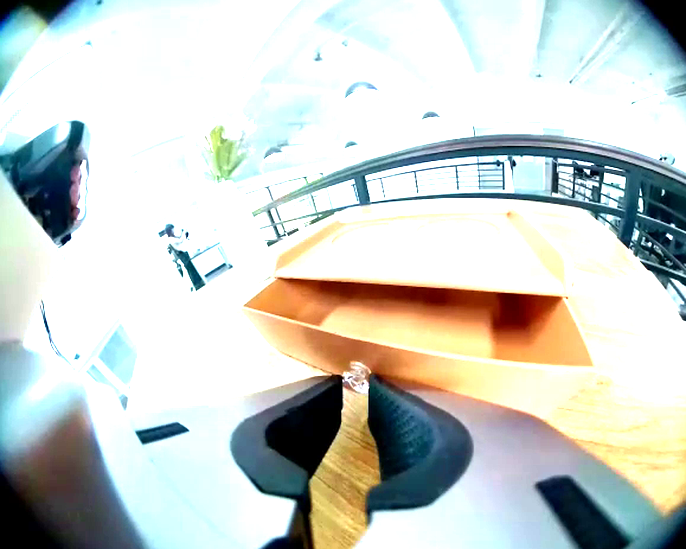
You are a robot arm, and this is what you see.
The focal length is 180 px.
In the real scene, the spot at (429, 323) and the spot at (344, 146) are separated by 8087 mm, point to point.
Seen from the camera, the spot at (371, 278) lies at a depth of 123 mm.
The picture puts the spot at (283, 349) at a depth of 161 mm.
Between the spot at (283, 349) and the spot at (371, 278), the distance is 111 mm.
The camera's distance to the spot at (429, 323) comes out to 139 mm.
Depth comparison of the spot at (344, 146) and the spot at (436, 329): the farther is the spot at (344, 146).
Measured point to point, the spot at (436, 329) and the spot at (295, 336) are 115 mm apart.
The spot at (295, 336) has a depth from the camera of 133 mm.
